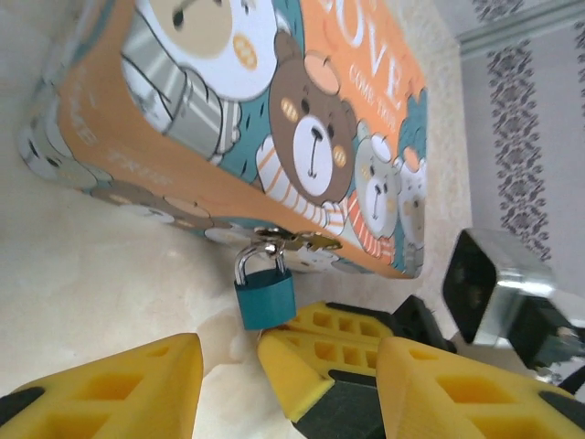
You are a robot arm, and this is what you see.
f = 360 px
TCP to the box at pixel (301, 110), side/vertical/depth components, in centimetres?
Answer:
It's 0.3 centimeters right, 5.4 centimeters up and 4.9 centimeters forward.
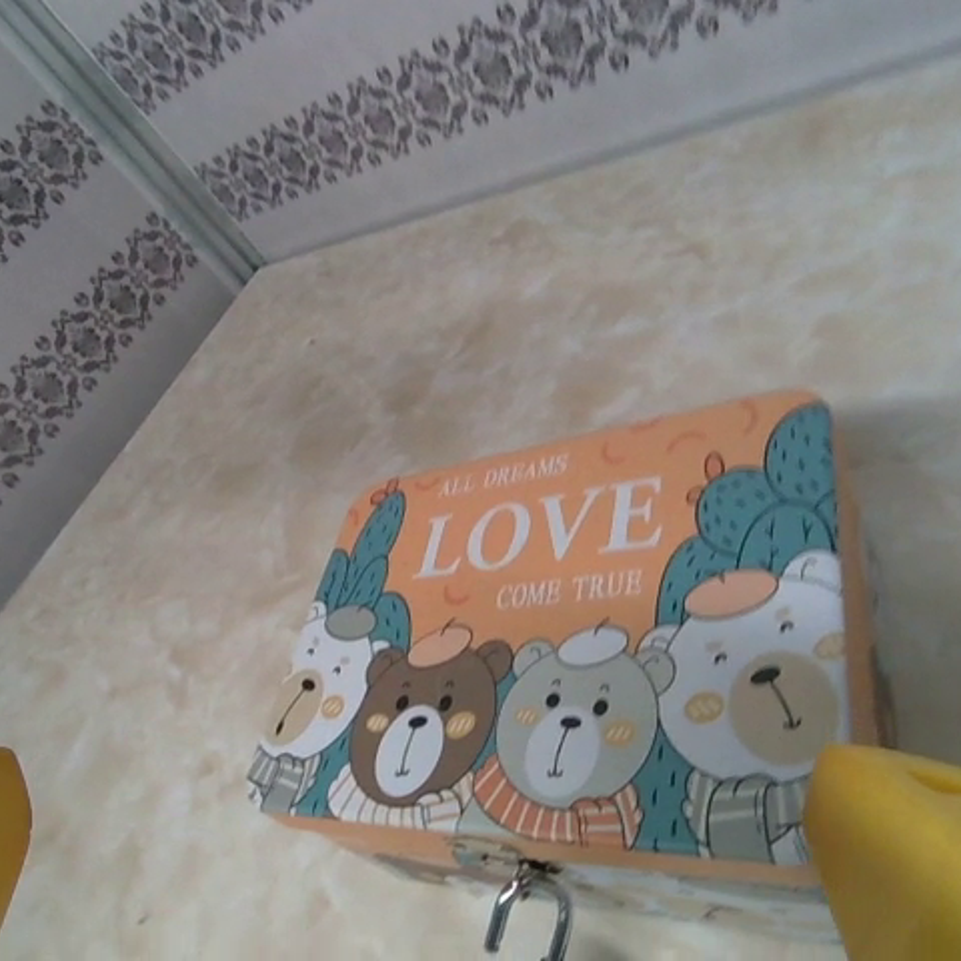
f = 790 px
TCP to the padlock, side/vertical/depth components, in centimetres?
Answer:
It's 3.7 centimeters right, 15.5 centimeters down and 9.3 centimeters forward.
